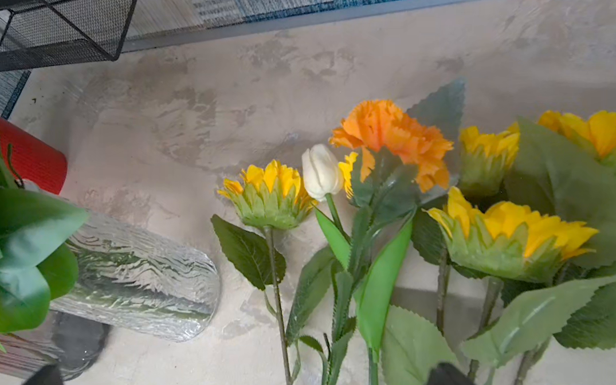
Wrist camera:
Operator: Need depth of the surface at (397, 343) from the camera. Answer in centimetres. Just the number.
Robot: 30
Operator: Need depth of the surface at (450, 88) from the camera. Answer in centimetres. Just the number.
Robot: 29
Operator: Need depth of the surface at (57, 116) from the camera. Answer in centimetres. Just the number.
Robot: 58
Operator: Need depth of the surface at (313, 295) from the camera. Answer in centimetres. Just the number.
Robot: 31
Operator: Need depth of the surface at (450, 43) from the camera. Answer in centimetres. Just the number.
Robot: 39
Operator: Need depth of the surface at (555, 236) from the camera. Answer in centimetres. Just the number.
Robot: 24
